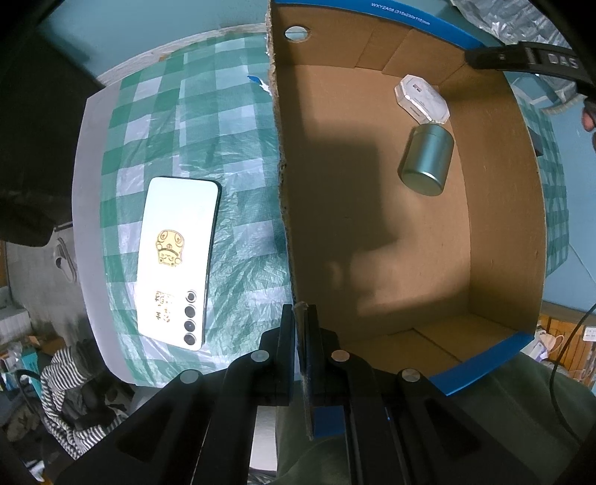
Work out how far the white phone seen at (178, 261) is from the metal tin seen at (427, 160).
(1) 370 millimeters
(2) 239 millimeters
2
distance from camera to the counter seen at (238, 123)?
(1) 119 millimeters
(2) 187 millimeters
2
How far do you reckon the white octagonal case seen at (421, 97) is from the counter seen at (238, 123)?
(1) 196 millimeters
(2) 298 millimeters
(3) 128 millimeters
1
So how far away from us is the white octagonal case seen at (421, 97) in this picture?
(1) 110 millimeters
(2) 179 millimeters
2
